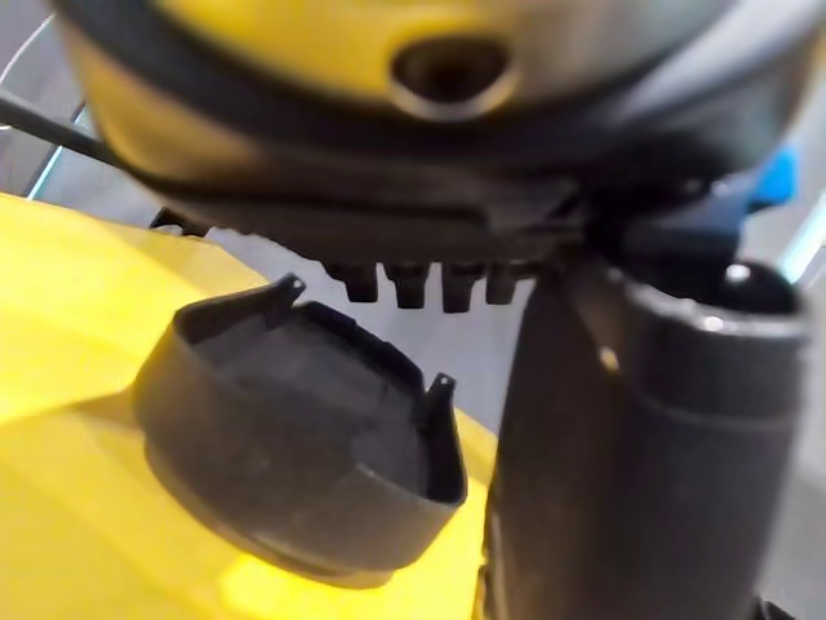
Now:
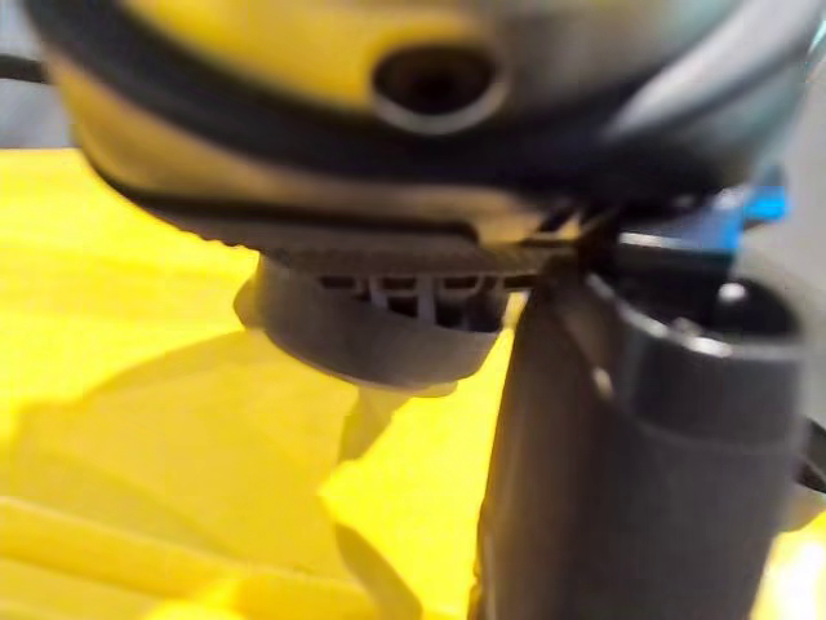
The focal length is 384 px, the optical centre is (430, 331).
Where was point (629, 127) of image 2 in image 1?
moved
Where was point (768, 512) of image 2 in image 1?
on the gripper
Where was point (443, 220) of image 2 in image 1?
on the gripper
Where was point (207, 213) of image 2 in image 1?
on the gripper
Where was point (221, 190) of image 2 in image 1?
moved
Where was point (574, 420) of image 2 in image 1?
on the gripper
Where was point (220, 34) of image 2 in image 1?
moved
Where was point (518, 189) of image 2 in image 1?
on the gripper
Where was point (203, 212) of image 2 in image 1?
on the gripper
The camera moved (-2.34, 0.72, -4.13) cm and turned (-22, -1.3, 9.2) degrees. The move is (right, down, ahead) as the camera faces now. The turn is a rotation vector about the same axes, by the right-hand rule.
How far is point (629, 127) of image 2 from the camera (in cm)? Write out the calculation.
In image 1: it moved, so can't triangulate
Estimated depth ≈ 4.3 cm
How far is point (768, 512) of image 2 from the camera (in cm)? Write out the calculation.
In image 1: it moves with the camera, so can't triangulate
Estimated depth ≈ 3.9 cm
